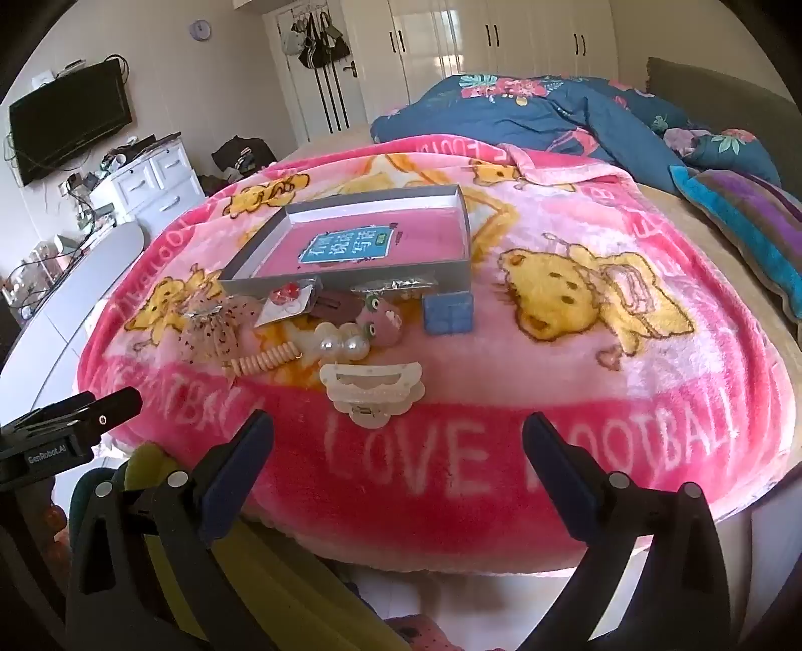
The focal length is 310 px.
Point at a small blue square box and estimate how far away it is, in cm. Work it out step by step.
Position in the image: (446, 313)
Endpoints: (423, 315), (473, 311)
Apparent size = √((473 - 423)² + (315 - 311)²) = 50 px
Real size ≈ 4.2 cm
Depth = focal length × real size / apparent size = 310 × 4.2 / 50 = 26.0 cm
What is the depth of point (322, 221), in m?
0.494
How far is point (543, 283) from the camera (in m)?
0.296
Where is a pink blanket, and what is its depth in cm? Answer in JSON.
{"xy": [608, 326], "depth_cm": 23.4}
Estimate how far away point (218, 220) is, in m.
0.570
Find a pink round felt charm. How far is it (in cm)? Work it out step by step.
Position in the image: (380, 317)
Endpoints: (372, 345), (389, 302)
Apparent size = √((389 - 372)² + (345 - 302)²) = 46 px
Real size ≈ 3.9 cm
Depth = focal length × real size / apparent size = 310 × 3.9 / 46 = 26.3 cm
